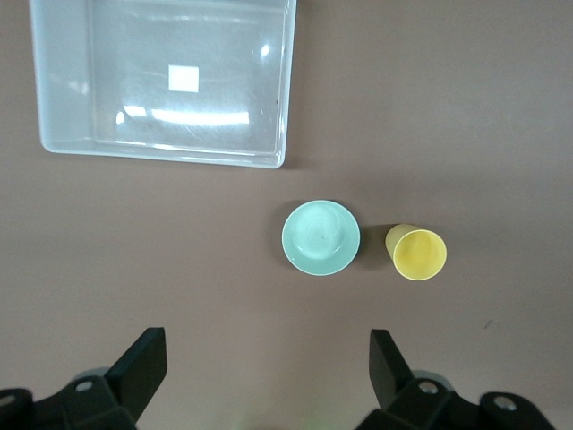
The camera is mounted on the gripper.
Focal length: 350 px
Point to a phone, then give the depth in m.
There isn't a phone in this view.
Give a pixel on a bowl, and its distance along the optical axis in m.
column 320, row 238, 0.563 meters
